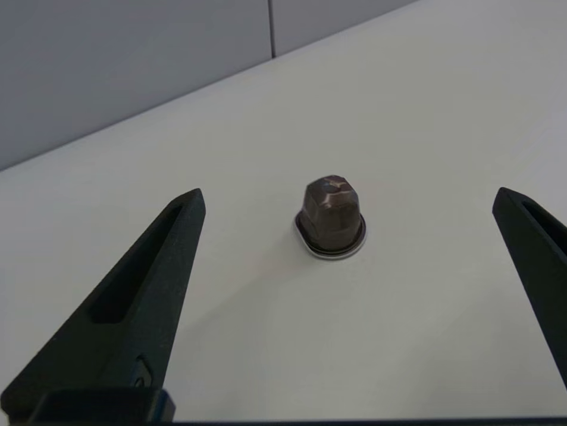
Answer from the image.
- More than 98 mm between the camera and the coffee capsule @ [332, 215]? Yes or no?
= Yes.
- How far does pixel [335, 80] lie from the point of view of this shot? In millimeters, please.
= 299
- Pixel [86, 322] or pixel [251, 320], which one's closer?
= pixel [86, 322]
